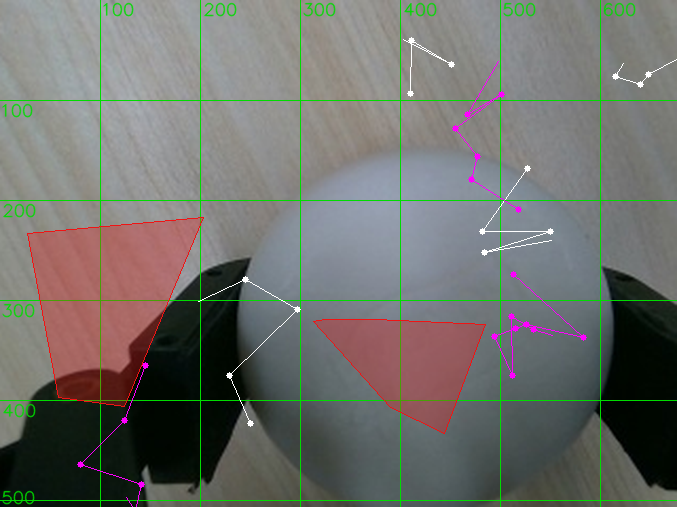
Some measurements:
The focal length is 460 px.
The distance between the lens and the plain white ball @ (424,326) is 6.4 cm.
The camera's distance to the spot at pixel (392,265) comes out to 6.4 cm.
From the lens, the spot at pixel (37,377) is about 11.7 cm away.
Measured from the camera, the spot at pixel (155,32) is 10.5 cm away.
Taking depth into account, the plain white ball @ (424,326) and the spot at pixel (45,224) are 9.6 cm apart.
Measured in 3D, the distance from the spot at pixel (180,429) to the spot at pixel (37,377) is 7.3 cm.
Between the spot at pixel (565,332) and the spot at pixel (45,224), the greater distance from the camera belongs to the spot at pixel (45,224).
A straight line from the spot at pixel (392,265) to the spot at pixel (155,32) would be 8.1 cm long.
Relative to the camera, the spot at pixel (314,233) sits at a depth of 6.7 cm.
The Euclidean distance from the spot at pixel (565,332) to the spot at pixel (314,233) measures 3.9 cm.
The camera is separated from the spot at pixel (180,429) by 6.6 cm.
